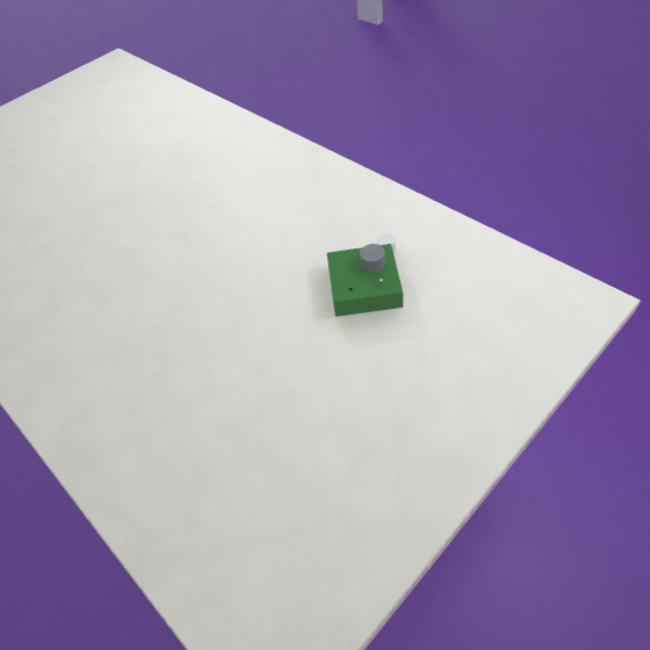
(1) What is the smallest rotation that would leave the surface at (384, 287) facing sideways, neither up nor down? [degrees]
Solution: About 86°.
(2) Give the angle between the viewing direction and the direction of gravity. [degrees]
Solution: About 39°.
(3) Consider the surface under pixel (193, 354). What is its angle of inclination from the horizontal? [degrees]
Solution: About 0°.
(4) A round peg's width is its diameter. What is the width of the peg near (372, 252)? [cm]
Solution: About 4.1 cm.
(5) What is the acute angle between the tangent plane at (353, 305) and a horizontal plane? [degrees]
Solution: About 89°.
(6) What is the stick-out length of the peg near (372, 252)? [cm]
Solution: About 2.5 cm.
